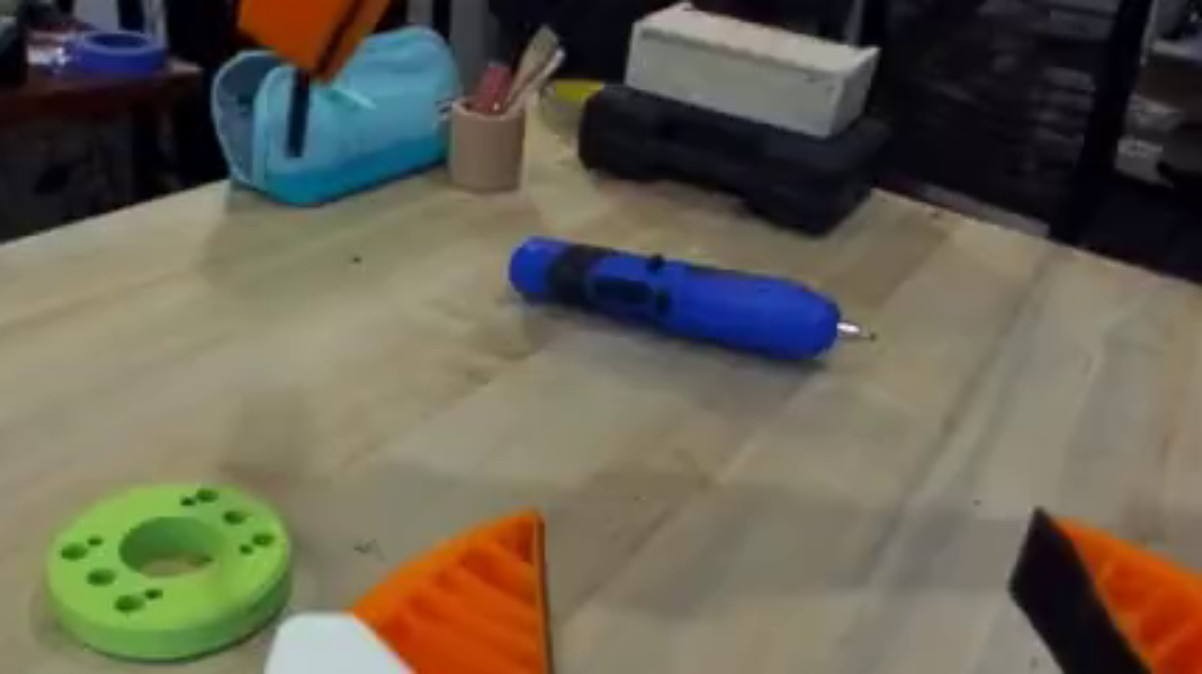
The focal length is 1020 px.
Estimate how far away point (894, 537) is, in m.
0.49
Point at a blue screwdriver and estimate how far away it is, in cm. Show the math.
Location: (675, 296)
Edge pixels: (513, 259), (841, 334)
Size in pixels = sqrt((841 - 513)**2 + (334 - 259)**2) = 336 px
True size ~ 20.7 cm
Distance = focal length * true size / size in pixels = 1020 * 20.7 / 336 = 62.8 cm
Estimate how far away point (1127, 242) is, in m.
1.35
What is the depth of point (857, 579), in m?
0.46
